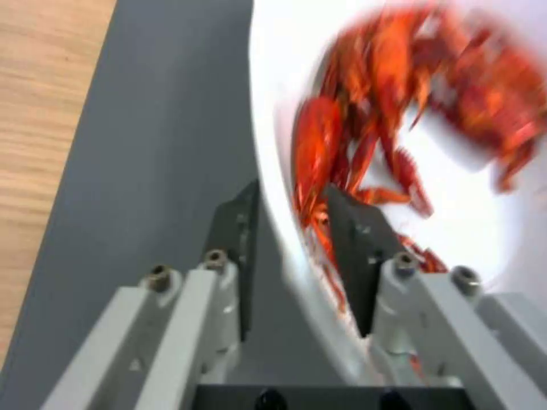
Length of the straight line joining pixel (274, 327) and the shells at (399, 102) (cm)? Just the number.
13.7
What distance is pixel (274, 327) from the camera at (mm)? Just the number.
177
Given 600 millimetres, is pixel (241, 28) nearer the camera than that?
yep
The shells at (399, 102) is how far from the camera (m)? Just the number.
0.183
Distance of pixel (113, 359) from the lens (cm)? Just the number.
6.2
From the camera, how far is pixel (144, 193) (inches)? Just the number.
7.4
